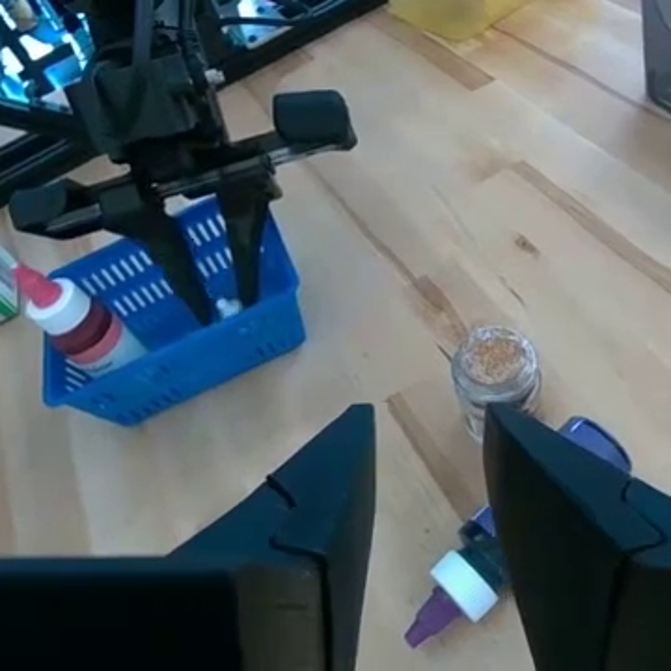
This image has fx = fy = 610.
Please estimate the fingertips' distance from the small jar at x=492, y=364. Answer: 16.3 cm in a straight line.
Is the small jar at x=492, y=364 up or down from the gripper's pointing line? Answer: Move down.
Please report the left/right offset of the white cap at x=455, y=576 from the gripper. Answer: Estimate: 1.8 cm right.
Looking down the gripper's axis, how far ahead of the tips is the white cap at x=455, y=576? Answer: Roughly 10.0 cm ahead of the tips.
